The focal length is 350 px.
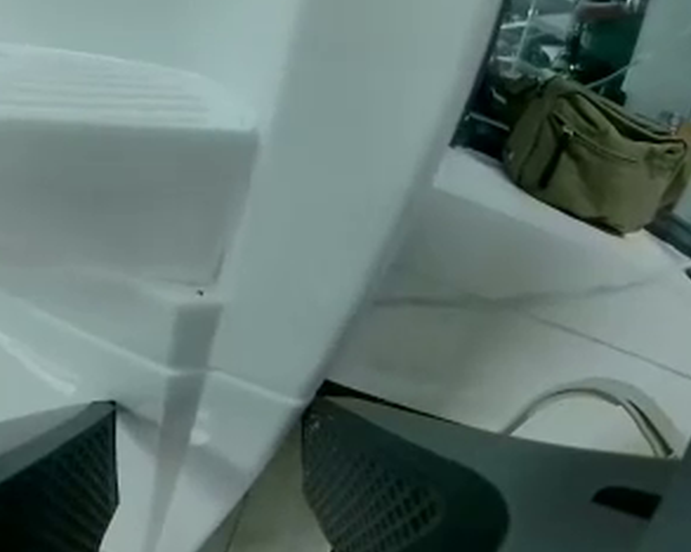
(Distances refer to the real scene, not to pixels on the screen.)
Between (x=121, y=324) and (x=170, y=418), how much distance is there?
39 mm

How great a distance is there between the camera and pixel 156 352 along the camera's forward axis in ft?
0.285

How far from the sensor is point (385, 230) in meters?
0.072

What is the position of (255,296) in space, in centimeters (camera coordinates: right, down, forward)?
(-2.0, 0.5, 7.9)

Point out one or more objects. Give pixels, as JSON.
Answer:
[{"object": "drip tray", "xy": [15, 88]}]

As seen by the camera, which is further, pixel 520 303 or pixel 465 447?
pixel 520 303

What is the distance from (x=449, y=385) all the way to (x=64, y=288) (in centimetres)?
48.1

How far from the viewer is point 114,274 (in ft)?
0.245

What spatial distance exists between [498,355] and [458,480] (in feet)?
1.380

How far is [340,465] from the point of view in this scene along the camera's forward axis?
0.103 meters

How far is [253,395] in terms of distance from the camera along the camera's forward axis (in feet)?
0.322

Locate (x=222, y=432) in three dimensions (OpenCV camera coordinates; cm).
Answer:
(-3.6, 5.2, 10.8)

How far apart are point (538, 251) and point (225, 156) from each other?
1.294 ft

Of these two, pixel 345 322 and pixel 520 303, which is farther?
pixel 520 303

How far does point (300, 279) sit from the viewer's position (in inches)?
3.00

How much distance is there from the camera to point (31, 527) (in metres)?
0.051

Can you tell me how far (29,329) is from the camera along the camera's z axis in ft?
0.274

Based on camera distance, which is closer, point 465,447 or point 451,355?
point 465,447
